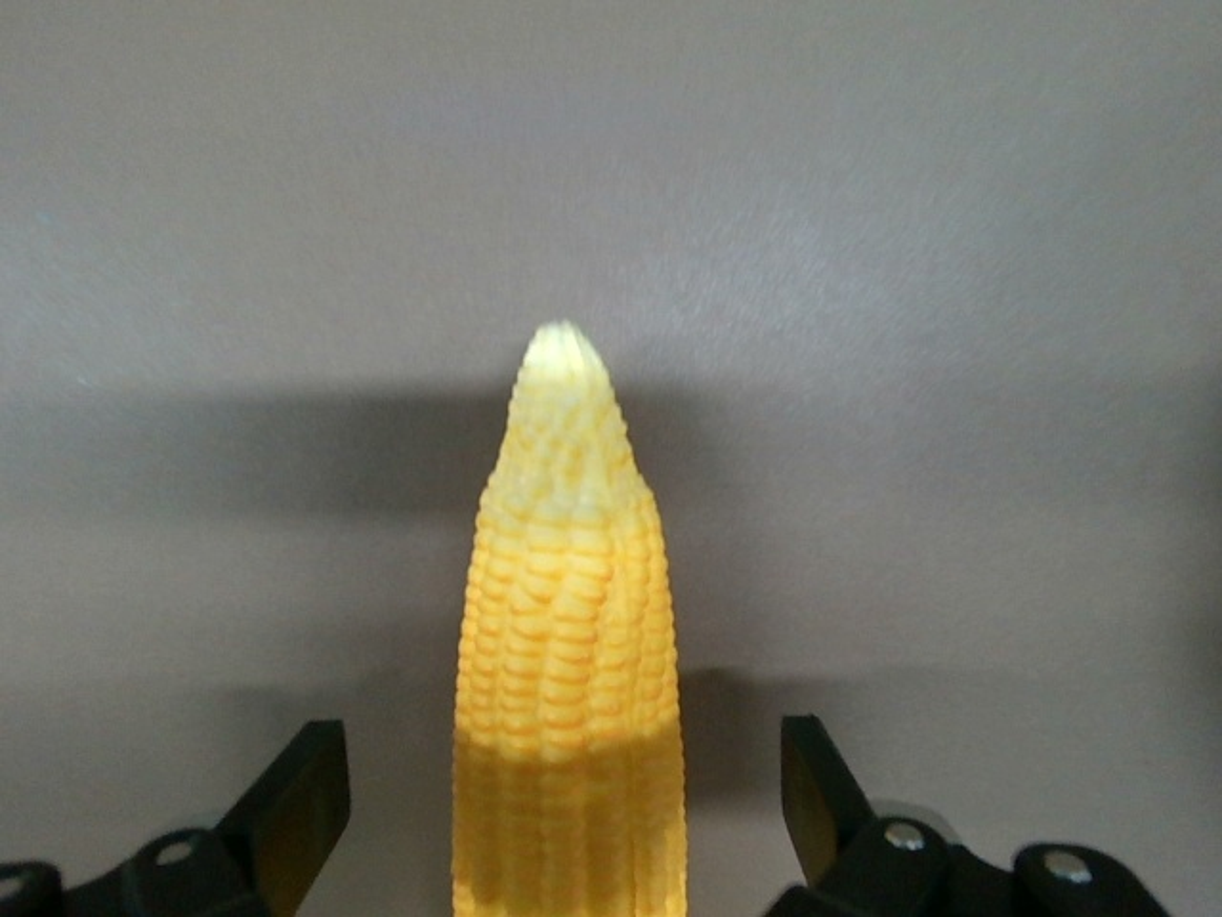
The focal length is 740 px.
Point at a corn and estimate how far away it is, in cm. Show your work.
Position in the image: (569, 631)
Opposite edges: (463, 619), (673, 619)
Span in the image = 673 − 463 = 210 px
Actual span ≈ 4.0 cm
Distance = focal length × actual span / span in the image = 740 × 4.0 / 210 = 14.1 cm
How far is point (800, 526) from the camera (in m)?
0.164
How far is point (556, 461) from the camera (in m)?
0.137
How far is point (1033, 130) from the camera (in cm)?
15.2
